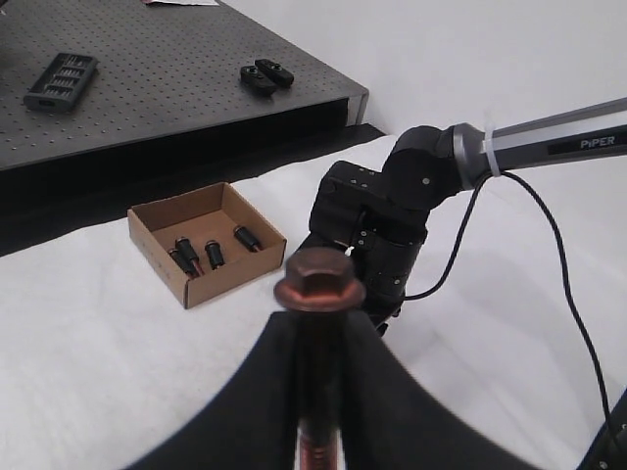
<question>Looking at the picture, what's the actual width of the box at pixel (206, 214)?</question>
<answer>6 inches.</answer>
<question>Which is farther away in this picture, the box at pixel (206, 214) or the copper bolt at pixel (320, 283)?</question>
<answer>The box.</answer>
